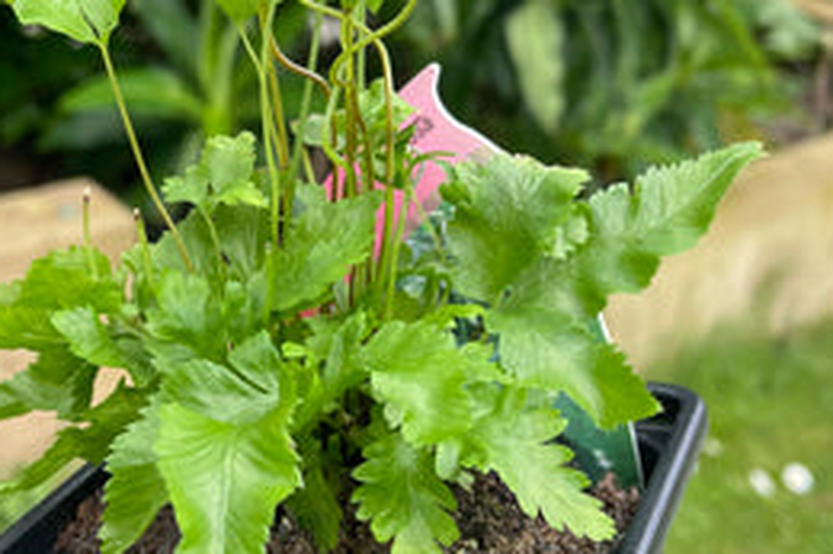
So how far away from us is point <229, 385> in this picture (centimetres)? ~26.5 centimetres
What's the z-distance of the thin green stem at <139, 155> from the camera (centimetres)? ~28.5 centimetres
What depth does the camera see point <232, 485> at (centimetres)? ~24.2 centimetres
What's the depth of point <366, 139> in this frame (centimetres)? ~29.5 centimetres
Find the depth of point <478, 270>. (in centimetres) ~28.8 centimetres
